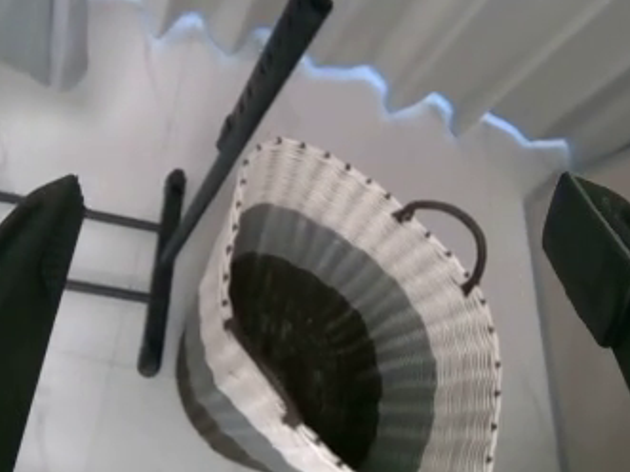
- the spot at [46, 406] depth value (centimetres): 101.0
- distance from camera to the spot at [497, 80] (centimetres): 147.0
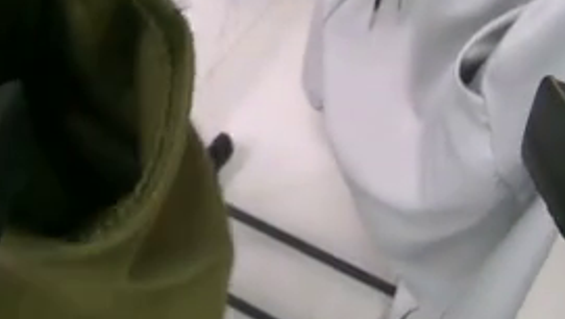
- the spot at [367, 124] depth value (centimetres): 60.9
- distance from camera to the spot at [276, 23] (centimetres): 149.1
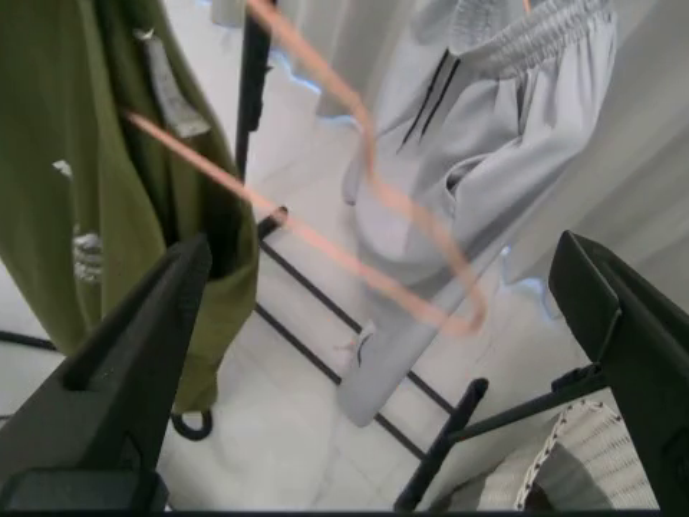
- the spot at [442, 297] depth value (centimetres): 57.7
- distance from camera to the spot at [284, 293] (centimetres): 123.8
